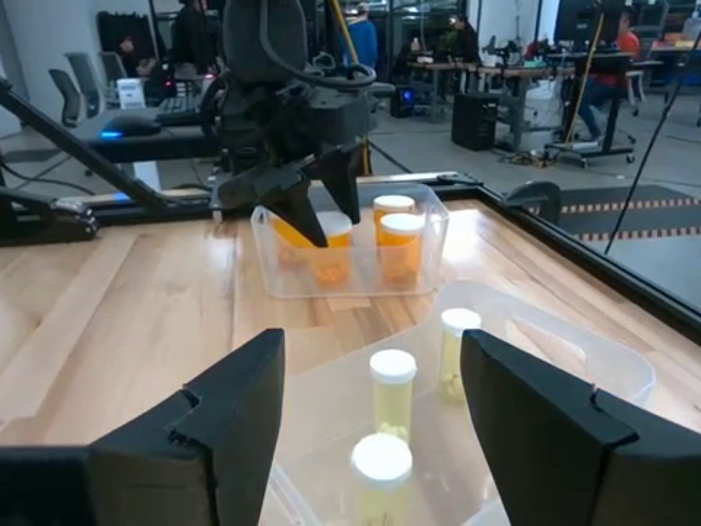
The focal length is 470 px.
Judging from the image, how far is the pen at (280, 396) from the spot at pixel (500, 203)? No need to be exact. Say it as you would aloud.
Not in the image.

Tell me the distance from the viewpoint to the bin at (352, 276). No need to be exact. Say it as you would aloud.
Forty-nine centimetres.

